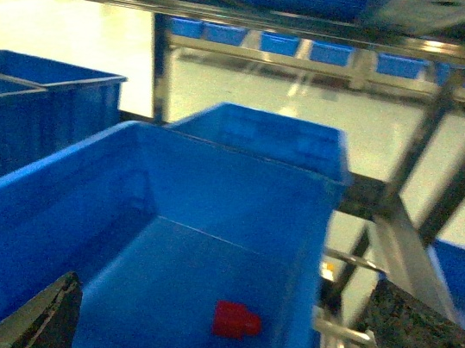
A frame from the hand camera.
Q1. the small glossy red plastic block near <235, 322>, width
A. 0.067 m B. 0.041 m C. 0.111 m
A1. B

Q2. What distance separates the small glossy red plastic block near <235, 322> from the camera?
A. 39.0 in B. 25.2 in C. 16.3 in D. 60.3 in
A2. C

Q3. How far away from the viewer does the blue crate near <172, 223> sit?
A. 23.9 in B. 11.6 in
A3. A

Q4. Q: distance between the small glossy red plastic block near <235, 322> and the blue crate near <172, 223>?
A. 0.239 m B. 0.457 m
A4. A

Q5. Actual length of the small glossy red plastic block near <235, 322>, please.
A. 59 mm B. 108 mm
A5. A

